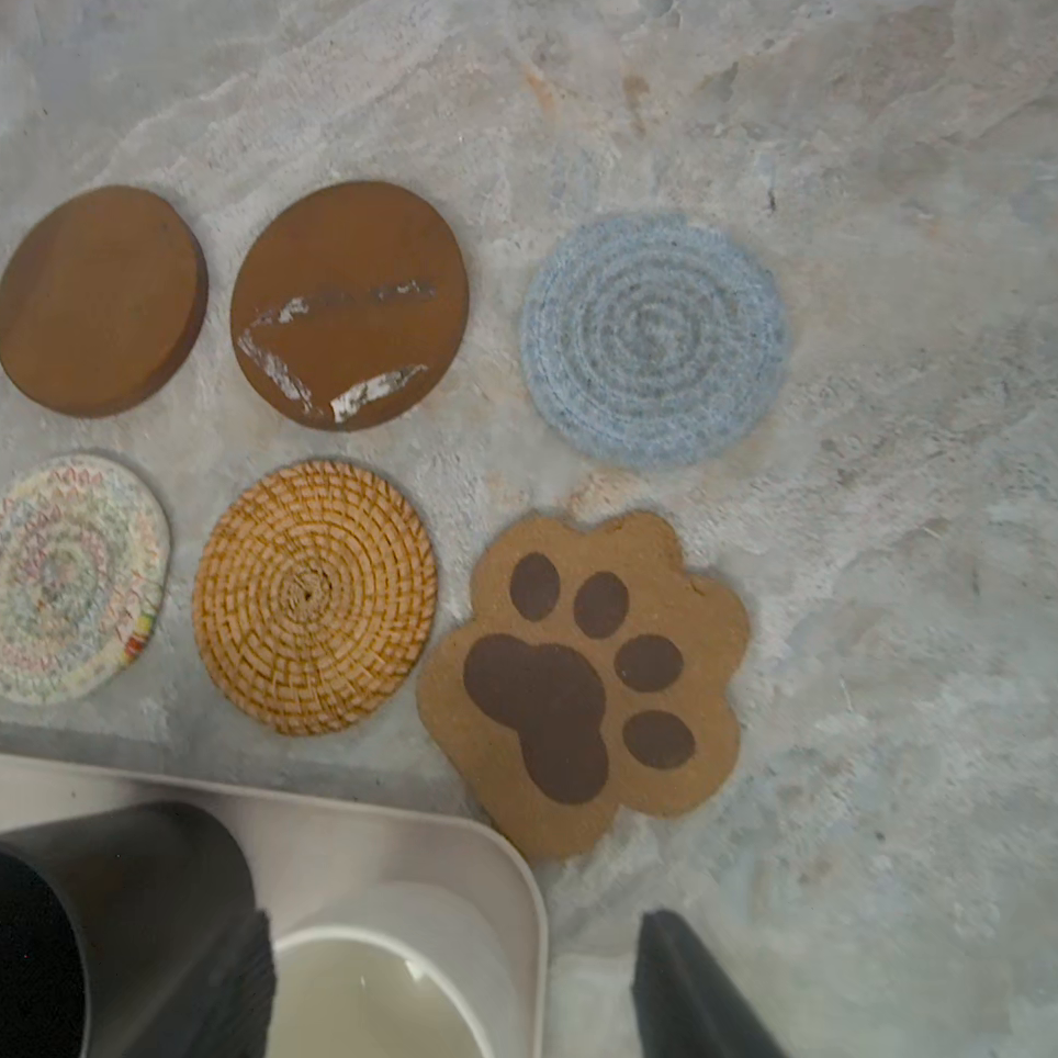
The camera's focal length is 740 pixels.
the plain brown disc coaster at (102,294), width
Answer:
4.2 inches
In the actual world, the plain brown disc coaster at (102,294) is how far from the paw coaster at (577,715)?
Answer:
11.1 inches
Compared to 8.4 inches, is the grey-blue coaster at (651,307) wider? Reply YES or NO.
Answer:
NO
